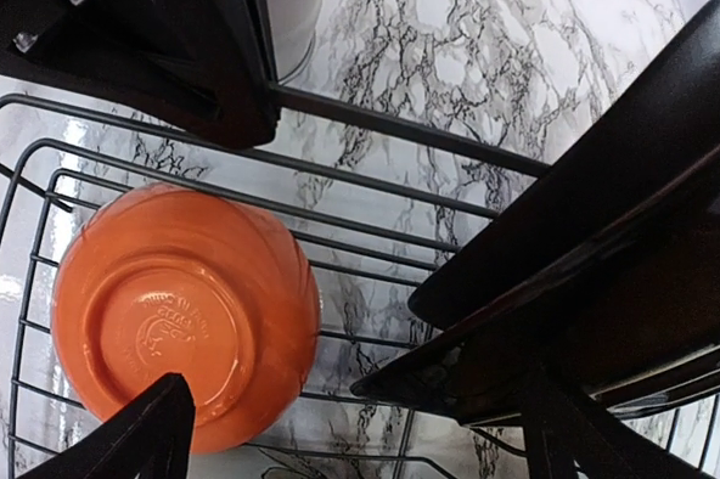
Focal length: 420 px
> To turn away from the orange bowl at (184, 281), should the wrist camera pan left or right?
right
> With the camera held level facing north, which way from centre lies the orange bowl at (184, 281), west or east?
west
